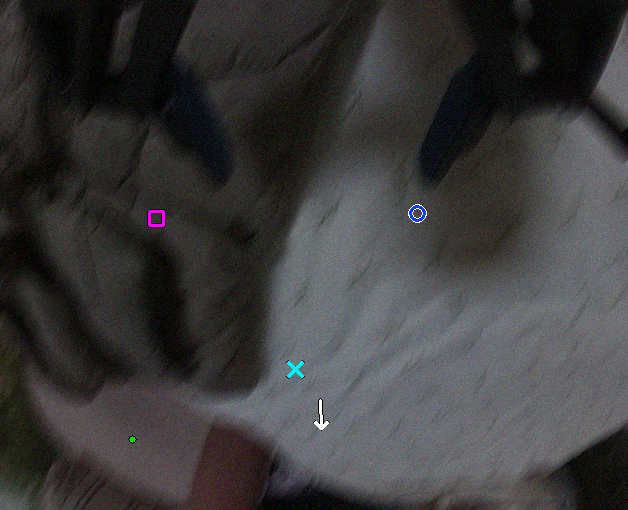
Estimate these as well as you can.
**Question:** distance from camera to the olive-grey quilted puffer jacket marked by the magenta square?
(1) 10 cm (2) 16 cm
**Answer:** (2)

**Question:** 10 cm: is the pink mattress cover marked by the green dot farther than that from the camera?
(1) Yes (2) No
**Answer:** (1)

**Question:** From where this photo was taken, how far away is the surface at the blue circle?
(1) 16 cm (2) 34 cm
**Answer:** (1)

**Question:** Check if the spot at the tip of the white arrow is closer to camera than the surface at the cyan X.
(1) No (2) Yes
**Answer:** (1)

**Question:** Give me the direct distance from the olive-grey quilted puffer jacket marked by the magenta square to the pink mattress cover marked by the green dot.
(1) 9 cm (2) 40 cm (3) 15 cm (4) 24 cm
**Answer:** (2)

